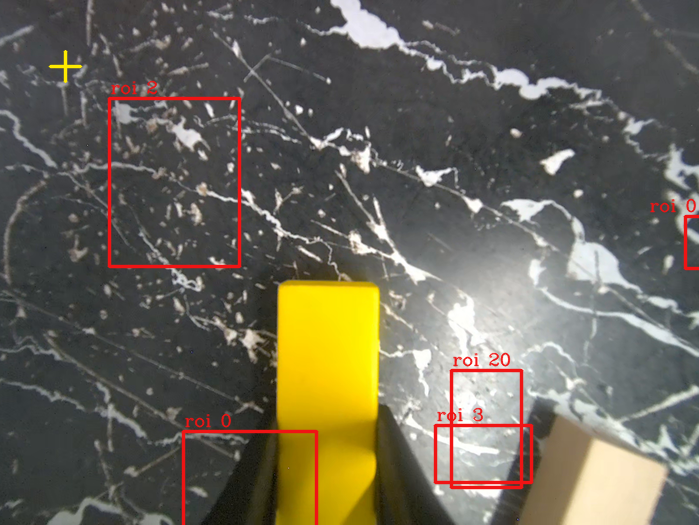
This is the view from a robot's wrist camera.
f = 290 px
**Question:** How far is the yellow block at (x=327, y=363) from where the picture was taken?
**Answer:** Roughly 0.081 m.

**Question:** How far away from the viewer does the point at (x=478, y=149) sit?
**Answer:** 0.101 m.

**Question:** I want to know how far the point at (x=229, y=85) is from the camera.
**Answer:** Roughly 0.093 m from the viewpoint.

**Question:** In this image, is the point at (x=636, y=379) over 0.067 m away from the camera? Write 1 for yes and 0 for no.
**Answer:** 1

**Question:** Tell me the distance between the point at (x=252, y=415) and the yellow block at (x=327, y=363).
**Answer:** The distance is about 0.038 m.

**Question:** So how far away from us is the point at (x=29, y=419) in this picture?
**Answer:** Depth: 0.091 m.

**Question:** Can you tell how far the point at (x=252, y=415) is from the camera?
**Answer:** It's roughly 0.098 m from the lens.

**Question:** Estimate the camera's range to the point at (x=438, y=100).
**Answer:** 0.099 m, roughly.

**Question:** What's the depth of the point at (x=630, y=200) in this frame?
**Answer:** 0.107 m.

